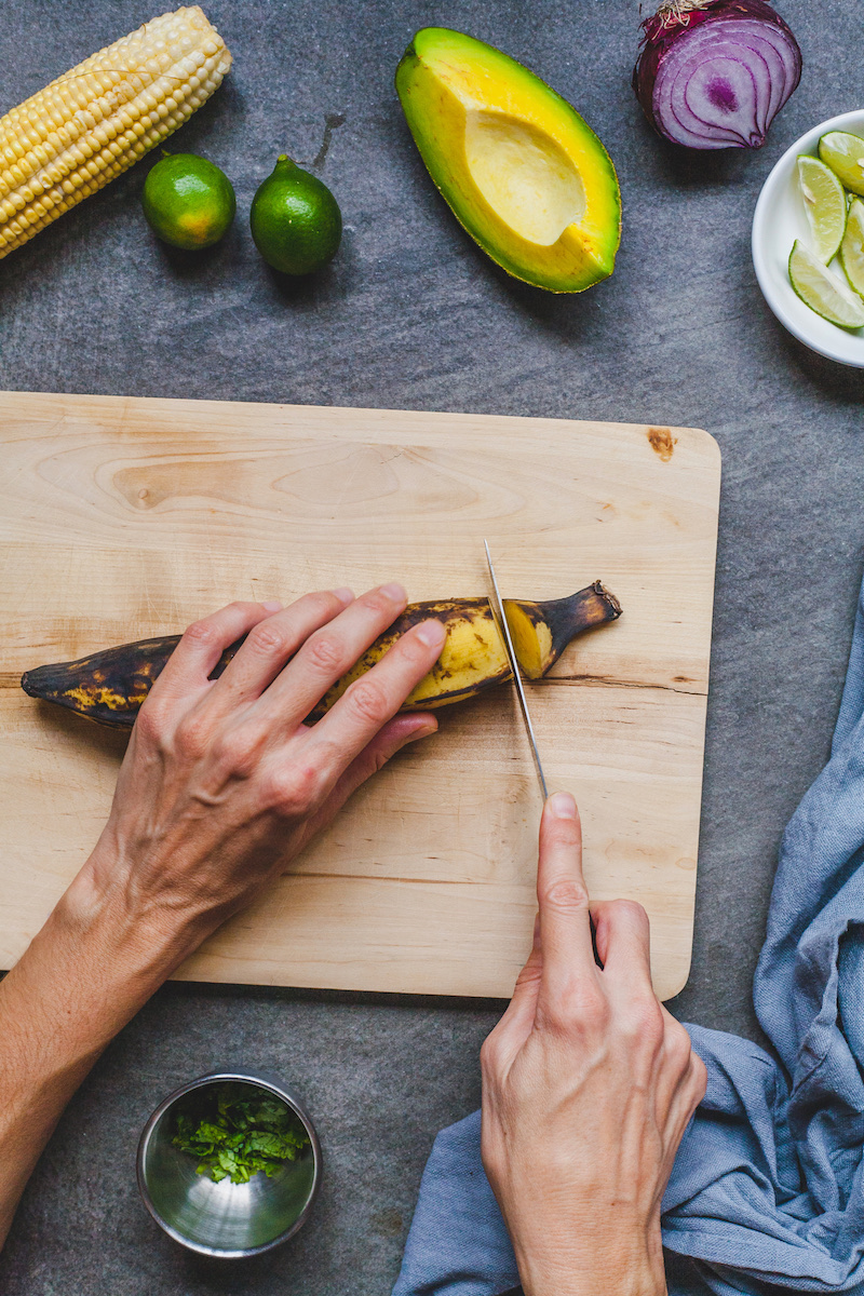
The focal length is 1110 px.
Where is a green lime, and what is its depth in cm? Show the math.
Location: (296, 220)
Opposite edges: (281, 156), (307, 273)
Apparent size = sqrt((307 - 281)^2 + (273 - 156)^2) = 120 px
True size ≈ 5.8 cm
Distance = focal length * true size / apparent size = 1110 * 5.8 / 120 = 53.6 cm
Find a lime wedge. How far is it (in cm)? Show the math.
Location: (823, 205)
Opposite edges: (813, 158), (831, 258)
Apparent size = sqrt((831 - 813)^2 + (258 - 158)^2) = 102 px
True size ≈ 5.0 cm
Distance = focal length * true size / apparent size = 1110 * 5.0 / 102 = 54.4 cm
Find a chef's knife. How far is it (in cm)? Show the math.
Location: (514, 667)
Opposite edges: (483, 540), (545, 797)
Apparent size = sqrt((545 - 483)^2 + (797 - 540)^2) = 264 px
True size ≈ 12.5 cm
Distance = focal length * true size / apparent size = 1110 * 12.5 / 264 = 52.6 cm
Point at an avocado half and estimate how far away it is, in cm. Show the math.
Location: (511, 160)
Opposite edges: (417, 32), (602, 277)
Apparent size = sqrt((602 - 417)^2 + (277 - 32)^2) = 307 px
True size ≈ 14.6 cm
Distance = focal length * true size / apparent size = 1110 * 14.6 / 307 = 52.8 cm
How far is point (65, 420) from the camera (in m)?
0.533
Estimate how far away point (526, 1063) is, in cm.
46.5
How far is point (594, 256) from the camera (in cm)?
51.2
